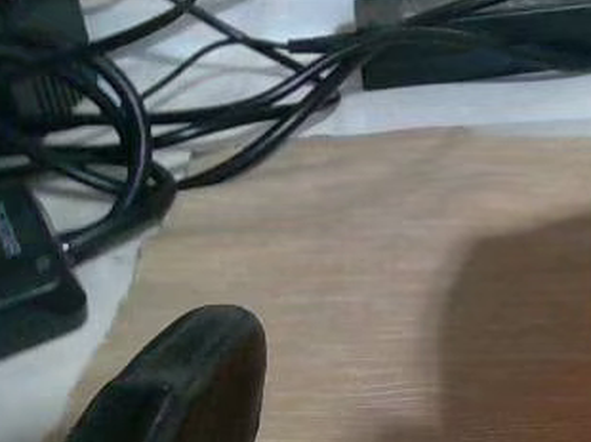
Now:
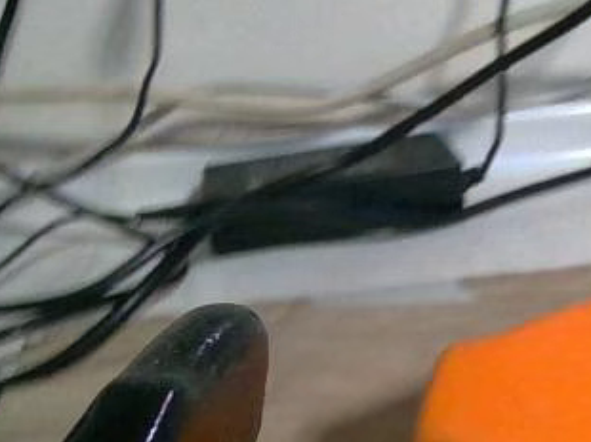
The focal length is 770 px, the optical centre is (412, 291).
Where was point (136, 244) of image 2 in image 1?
[287, 71]
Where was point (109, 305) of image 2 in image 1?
[272, 121]
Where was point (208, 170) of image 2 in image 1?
[360, 2]
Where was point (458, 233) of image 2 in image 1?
out of view
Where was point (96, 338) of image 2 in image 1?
[261, 150]
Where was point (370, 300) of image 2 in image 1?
[529, 132]
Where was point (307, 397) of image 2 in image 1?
[474, 212]
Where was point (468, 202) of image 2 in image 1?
out of view
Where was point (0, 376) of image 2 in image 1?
[175, 177]
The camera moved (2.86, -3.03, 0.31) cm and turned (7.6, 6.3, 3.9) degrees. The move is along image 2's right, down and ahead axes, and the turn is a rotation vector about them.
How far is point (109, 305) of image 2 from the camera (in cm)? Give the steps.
Match in image 1: (272, 121)
Lens distortion: small
Without the rotation = (272, 121) rotated by (-7.6, -6.3, -3.9) degrees = (178, 235)
Parallax in y = 235 - 305 = -70 px
Pixels from centre = 235 - 291 = -56 px
Depth = (focal length * move down - pixels from centre * move ahead) / parallax = (770 * (-3.03) - (-56) * 0.31) / (-70) = (-2333.1 - (-17.36)) / (-70) = -2315.74 / (-70) = 33.1 cm
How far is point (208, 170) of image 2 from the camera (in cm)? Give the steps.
Match in image 1: (360, 2)
Lens distortion: small
Without the rotation = (360, 2) rotated by (-7.6, -6.3, -3.9) degrees = (262, 117)
Parallax in x = 262 - 208 = 54 px
Pixels from centre = 262 - 412 = -150 px
Depth = (focal length * move right - pixels from centre * move ahead) / parallax = (770 * 2.86 - (-150) * 0.31) / 54 = (2202.2 - (-46.5)) / 54 = 2248.7 / 54 = 41.6 cm
